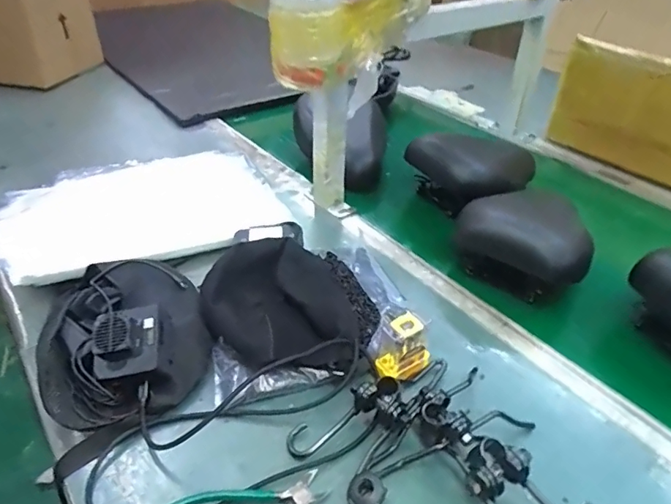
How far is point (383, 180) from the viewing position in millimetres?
994

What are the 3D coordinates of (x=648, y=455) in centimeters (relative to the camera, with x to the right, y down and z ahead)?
(32.8, 21.3, 51.5)

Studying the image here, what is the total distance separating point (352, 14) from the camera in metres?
0.623

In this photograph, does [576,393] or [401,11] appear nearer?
[576,393]

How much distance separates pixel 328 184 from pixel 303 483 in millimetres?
495

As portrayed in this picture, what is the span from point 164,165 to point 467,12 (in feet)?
2.132

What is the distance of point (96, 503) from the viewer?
18.23 inches

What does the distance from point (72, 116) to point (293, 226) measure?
2.255ft

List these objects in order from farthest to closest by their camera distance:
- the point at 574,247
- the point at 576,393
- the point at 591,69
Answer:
the point at 591,69 > the point at 574,247 > the point at 576,393

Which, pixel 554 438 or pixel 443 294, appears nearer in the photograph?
pixel 554 438

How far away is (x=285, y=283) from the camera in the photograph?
2.079 feet

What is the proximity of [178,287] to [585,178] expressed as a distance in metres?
0.929

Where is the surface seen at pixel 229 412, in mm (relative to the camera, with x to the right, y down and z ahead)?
(-118, 178, 541)

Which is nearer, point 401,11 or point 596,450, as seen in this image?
point 596,450

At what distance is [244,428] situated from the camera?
0.527 metres

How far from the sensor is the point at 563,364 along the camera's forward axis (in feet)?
2.014

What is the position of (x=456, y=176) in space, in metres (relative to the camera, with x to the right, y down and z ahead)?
(0.205, -0.129, 0.835)

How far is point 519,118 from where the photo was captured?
3.715 ft

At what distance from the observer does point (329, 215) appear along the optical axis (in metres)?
0.880

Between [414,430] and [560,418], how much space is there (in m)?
0.172

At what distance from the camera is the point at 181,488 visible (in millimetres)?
483

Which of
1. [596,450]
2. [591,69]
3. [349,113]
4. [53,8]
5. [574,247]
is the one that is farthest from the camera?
[53,8]

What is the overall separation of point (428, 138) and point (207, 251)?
0.437 metres
